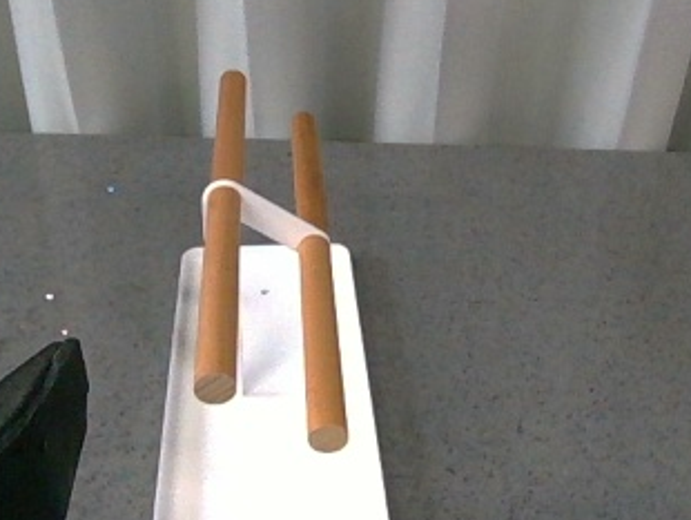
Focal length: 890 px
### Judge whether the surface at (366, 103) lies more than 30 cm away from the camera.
yes

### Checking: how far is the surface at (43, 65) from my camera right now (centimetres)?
68.2 cm

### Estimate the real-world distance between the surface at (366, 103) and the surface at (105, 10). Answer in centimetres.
22.1 cm

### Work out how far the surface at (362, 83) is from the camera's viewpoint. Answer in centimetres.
72.7 cm

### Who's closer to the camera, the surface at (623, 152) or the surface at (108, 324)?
the surface at (108, 324)

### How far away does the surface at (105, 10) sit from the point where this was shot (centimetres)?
67.1 cm

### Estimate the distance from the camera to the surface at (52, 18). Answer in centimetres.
64.9 cm

